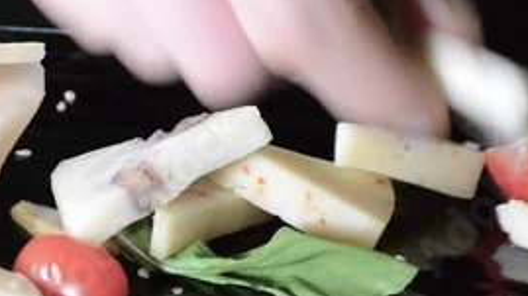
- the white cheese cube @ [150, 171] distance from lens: 18.2 inches
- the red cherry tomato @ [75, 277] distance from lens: 17.1 inches
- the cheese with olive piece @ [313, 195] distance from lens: 18.5 inches
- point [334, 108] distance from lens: 21.0 inches
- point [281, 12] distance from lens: 20.3 inches
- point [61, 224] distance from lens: 18.3 inches
